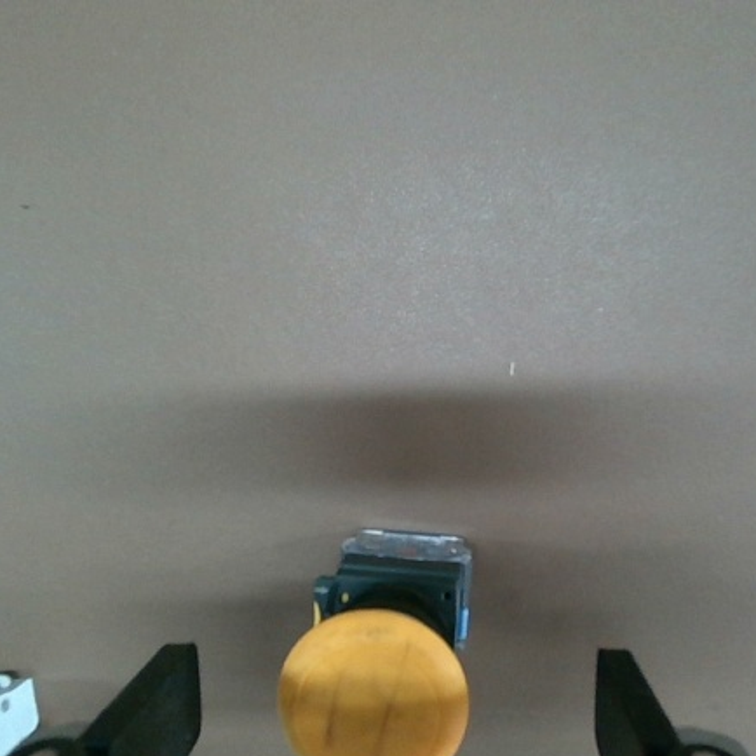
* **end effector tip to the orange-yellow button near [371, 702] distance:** 3.2 cm
